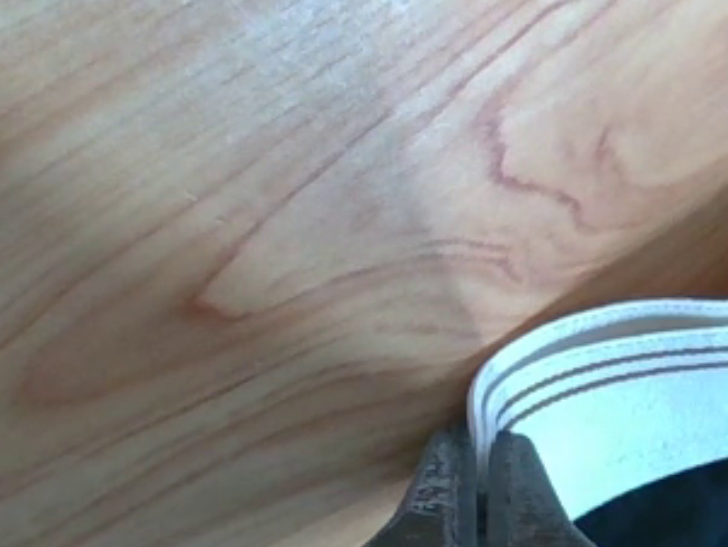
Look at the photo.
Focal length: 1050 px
Which of the two, the surface at [172, 226] or the surface at [714, 398], is further from the camera? Answer: the surface at [714, 398]
Let me check the distance from the surface at [102, 395] to the wavy white waistband at [705, 381]. Answer: about 9.0 centimeters
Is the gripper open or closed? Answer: The gripper is closed, pinching the edge of the fabric.
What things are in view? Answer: A wooden surface, a fabric item, gripper fingers
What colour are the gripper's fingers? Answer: Dark grey
What's the distance from my viewpoint to the wavy white waistband at [705, 381]? Answer: about 15.8 centimeters
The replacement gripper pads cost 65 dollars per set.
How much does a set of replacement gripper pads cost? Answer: 65 dollars
